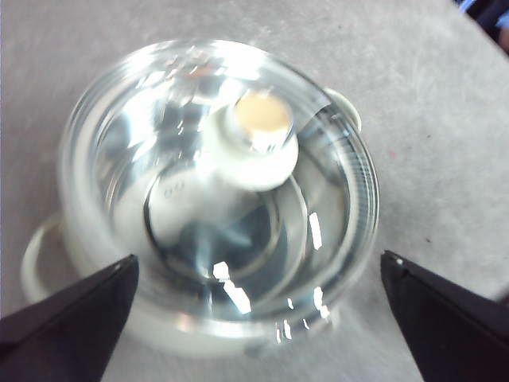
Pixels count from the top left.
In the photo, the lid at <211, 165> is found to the left of the gripper.
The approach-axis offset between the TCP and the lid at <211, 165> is 11.9 cm.
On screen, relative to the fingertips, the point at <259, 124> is higher.
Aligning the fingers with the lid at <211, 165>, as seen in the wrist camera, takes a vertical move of 0.3 cm up.
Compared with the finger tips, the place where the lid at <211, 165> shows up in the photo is higher.
